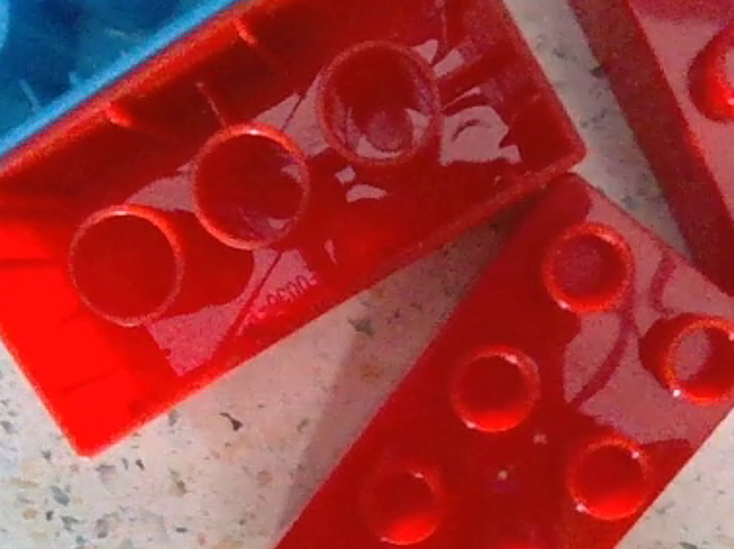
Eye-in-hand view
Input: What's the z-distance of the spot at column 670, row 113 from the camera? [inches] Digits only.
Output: 3.3
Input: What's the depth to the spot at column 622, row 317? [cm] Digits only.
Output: 7.9
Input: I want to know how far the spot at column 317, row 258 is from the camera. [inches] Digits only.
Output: 3.3
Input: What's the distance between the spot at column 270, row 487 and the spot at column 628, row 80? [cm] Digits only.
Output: 7.1
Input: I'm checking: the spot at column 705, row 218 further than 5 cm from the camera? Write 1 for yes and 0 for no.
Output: 1
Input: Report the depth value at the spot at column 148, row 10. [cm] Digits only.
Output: 9.3
